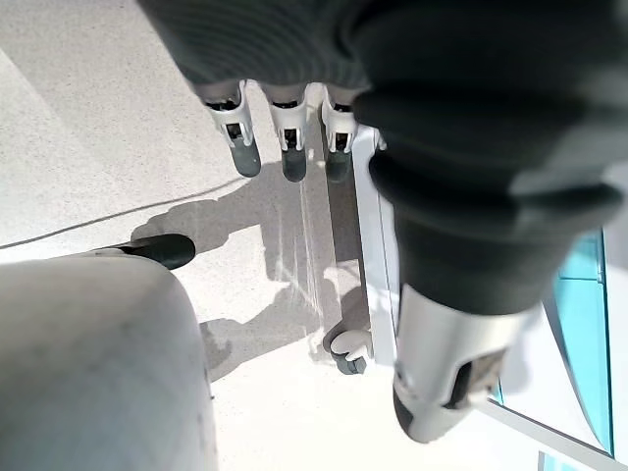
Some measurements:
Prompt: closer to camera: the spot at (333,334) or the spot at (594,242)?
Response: the spot at (594,242)

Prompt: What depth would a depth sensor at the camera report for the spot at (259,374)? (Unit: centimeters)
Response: approx. 75.2 cm

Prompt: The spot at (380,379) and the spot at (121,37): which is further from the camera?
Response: the spot at (380,379)

